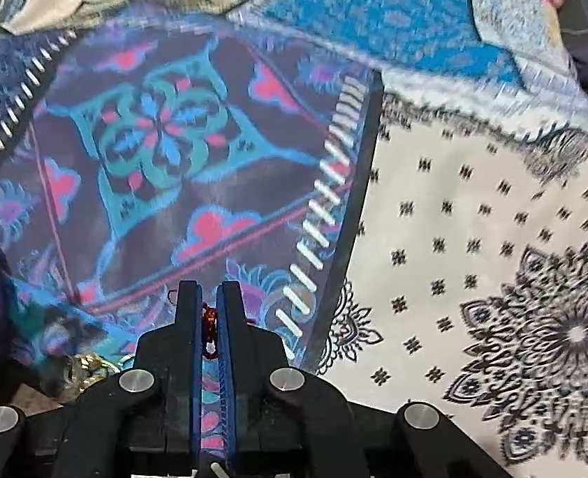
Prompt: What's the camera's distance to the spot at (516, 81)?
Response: The camera is 34.8 centimeters from the spot at (516, 81).

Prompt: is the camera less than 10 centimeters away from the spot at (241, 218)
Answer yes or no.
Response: no

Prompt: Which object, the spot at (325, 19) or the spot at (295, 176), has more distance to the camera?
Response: I'd go with the spot at (325, 19).

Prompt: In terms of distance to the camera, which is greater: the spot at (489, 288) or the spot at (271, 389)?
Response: the spot at (489, 288)

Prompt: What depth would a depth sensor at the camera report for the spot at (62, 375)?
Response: Estimated at 16.1 centimeters.

